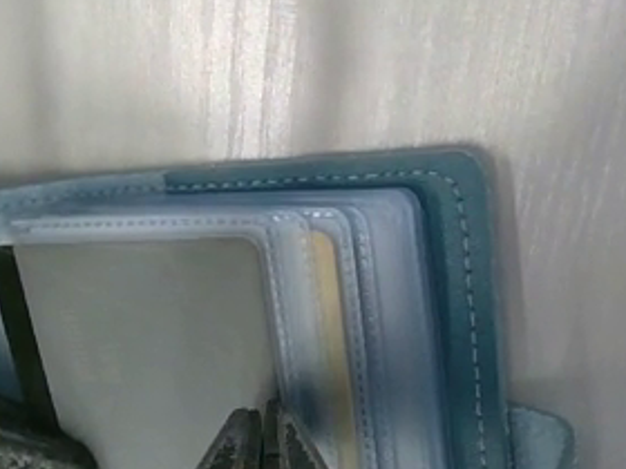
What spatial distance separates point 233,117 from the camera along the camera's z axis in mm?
150

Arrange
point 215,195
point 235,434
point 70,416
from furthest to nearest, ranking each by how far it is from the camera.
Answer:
1. point 70,416
2. point 215,195
3. point 235,434

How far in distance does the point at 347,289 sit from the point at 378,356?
0.01m

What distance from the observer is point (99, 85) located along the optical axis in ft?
0.53

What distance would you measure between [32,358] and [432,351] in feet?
0.27

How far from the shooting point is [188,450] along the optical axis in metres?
0.16

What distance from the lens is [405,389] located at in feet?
0.46

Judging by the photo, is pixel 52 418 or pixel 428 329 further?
pixel 52 418

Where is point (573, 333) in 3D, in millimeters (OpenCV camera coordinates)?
(39, 15, 133)

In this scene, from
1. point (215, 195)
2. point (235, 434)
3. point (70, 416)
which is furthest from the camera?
point (70, 416)

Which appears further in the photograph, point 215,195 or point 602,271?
point 215,195

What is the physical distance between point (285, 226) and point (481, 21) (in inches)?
1.66

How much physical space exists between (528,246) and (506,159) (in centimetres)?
1.4

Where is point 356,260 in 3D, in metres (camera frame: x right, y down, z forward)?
(0.007, 0.004, 0.137)

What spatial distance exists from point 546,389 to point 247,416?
0.155 ft

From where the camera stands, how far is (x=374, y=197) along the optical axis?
0.14 meters

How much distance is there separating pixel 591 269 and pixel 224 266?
0.190 feet

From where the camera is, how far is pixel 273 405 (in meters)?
0.14

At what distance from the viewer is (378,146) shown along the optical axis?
0.457 ft

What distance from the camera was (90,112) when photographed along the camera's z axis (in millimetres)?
164

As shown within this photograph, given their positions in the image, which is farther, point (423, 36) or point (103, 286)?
point (103, 286)

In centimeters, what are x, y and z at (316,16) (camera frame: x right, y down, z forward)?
(0.0, -3.3, 13.9)

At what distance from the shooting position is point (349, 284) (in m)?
0.14
